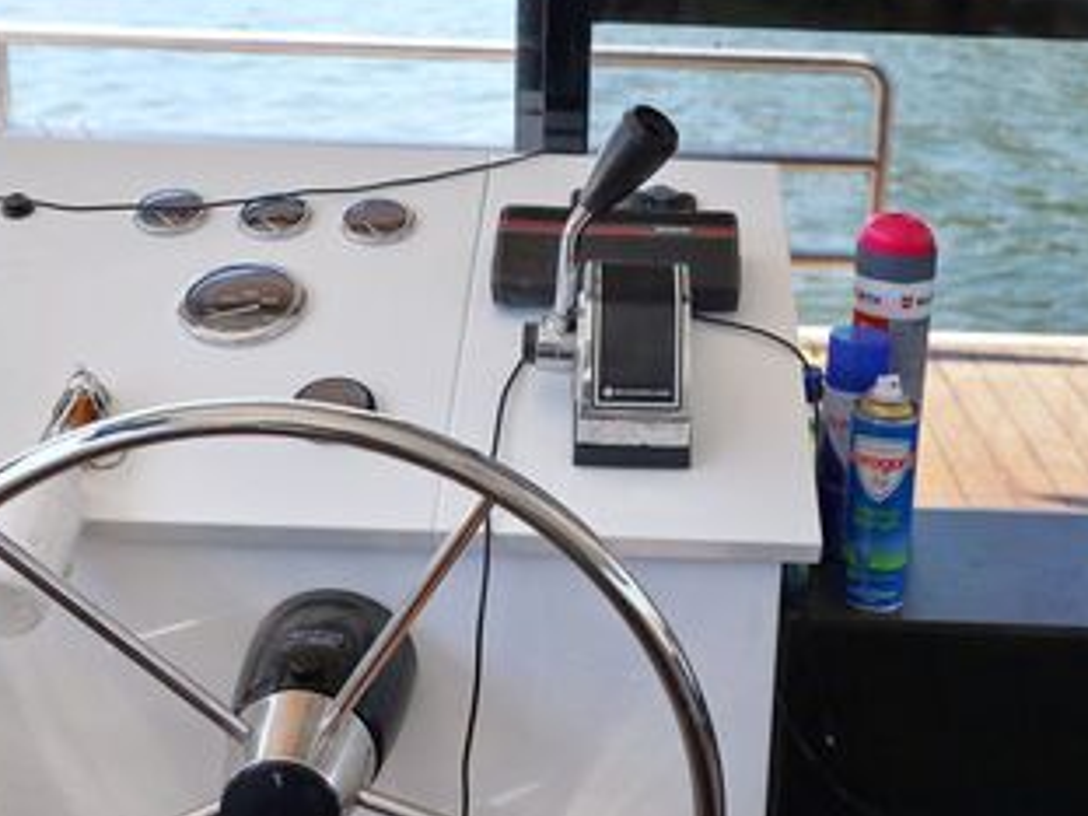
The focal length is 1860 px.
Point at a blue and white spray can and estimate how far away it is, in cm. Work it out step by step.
Position in the image: (879, 495)
Opposite edges: (872, 607), (890, 372)
Size in the image = √((890 - 872)² + (607 - 372)²) = 236 px
Real size ≈ 19.9 cm
Depth = focal length × real size / size in the image = 1860 × 19.9 / 236 = 156.8 cm
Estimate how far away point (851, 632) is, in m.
1.607
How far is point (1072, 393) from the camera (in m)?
2.146
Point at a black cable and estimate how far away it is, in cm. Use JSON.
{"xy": [211, 204], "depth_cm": 164.5}
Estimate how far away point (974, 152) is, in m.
2.006
